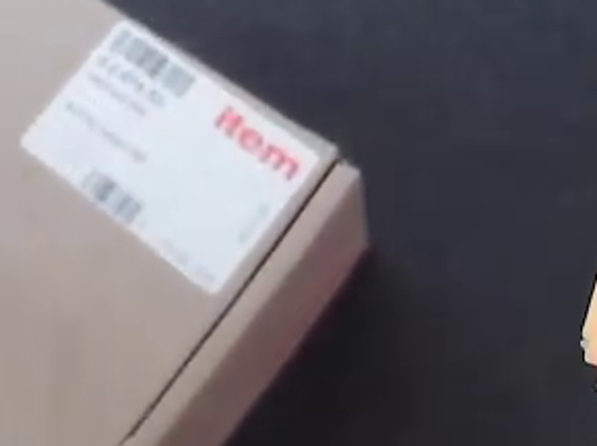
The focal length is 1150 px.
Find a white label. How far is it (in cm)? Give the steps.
Location: (172, 147)
Opposite edges: (73, 74), (270, 228)
Size in the image = sqrt((270 - 73)^2 + (228 - 74)^2) = 250 px
True size ≈ 6.7 cm
Distance from the camera = focal length * true size / size in the image = 1150 * 6.7 / 250 = 30.8 cm
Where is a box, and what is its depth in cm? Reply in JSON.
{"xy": [50, 242], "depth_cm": 28.8}
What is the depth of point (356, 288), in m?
0.359
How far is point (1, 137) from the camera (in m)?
0.301
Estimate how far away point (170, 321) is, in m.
0.275
